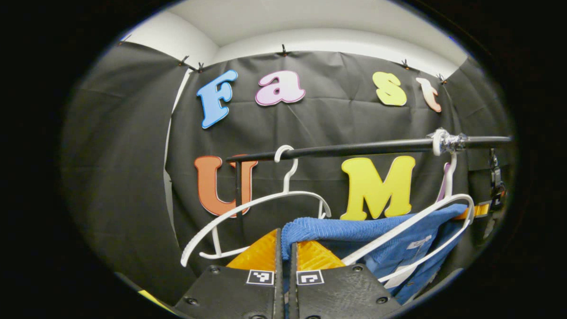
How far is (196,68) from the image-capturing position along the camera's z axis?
716 mm

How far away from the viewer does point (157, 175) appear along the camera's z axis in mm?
519

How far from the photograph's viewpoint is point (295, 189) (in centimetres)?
52.6

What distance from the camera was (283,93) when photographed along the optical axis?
58.4 cm

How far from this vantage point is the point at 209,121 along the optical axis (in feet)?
2.037

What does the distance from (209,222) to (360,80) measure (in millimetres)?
1013

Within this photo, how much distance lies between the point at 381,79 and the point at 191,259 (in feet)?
4.770

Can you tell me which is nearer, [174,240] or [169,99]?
[174,240]

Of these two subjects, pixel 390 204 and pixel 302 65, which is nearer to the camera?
pixel 390 204

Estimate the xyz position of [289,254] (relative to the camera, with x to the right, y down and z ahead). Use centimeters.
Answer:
(0.4, 8.3, 9.6)

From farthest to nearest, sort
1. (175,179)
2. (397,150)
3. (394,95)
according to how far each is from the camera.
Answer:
(175,179) > (394,95) > (397,150)

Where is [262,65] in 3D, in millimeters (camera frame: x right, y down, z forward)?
(-110, -551, 636)

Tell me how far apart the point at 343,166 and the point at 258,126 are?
367 mm

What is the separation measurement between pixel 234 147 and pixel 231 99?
0.858 ft

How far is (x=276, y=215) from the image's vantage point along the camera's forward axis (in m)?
0.511

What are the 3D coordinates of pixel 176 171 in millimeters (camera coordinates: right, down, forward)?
(-528, 60, 606)

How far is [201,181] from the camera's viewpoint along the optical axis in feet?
1.957

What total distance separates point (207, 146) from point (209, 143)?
0.056 feet

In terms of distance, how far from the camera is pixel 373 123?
1.707 ft

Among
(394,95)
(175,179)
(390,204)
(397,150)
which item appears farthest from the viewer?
(175,179)

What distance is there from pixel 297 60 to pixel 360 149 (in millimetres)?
717

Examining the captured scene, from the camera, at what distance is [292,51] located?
0.629 meters

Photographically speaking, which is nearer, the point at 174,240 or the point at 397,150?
the point at 397,150
